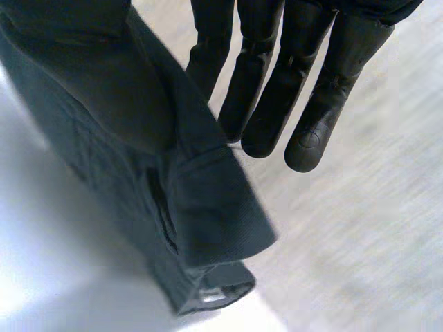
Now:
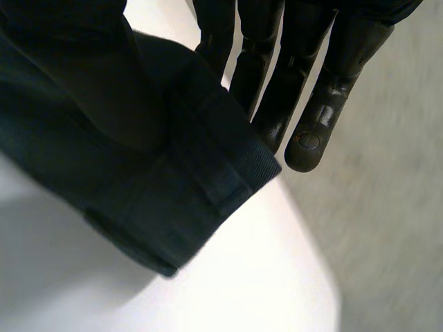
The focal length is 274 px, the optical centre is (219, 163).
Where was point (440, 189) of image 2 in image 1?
out of view
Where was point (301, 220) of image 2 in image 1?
out of view
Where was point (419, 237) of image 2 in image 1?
out of view
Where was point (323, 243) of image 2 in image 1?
out of view
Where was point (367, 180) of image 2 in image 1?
[376, 318]
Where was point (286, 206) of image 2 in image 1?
out of view
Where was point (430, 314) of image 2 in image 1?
out of view
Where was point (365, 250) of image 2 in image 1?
out of view
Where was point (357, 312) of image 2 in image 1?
out of view
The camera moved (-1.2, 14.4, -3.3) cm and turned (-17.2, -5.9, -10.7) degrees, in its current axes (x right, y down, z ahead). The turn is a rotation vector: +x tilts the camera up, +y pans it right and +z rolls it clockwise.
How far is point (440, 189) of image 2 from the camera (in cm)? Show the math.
Match in image 1: out of view, so can't triangulate
Depth: about 50.2 cm
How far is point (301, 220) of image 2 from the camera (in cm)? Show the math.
Match in image 1: out of view, so can't triangulate
Depth: about 61.3 cm
